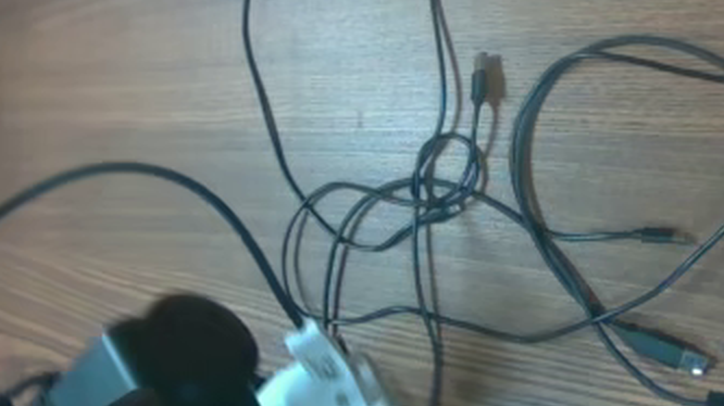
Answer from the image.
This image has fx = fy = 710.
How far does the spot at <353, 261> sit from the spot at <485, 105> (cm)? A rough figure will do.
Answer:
14
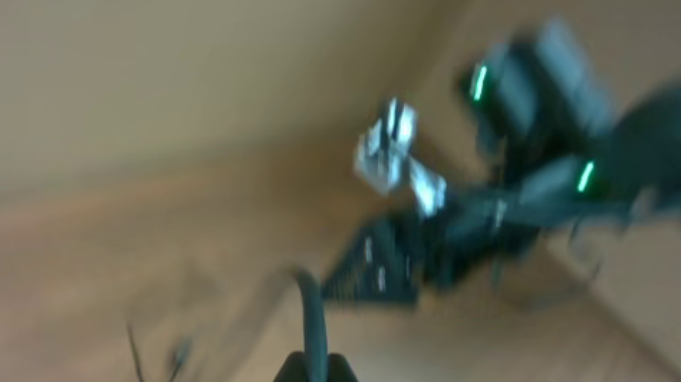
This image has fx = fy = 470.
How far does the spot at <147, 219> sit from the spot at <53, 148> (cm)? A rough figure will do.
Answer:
15
